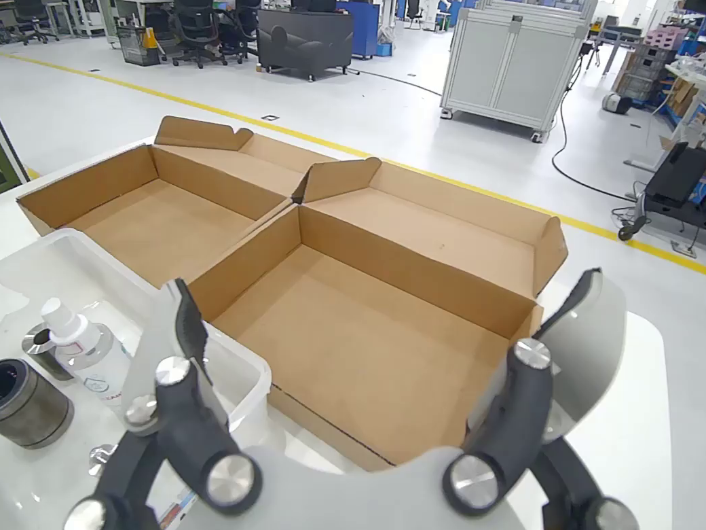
Estimate the white cap at (68,329)'s real width, not how big it looks in the image. [centimetres]
Answer:
2.6
Does the box at (382,299) or the bottle at (89,352) sit farther from the camera?
Answer:
box
So how far away from us is the white cap at (68,329) in this picture? [centimetres]
Answer:
22.0
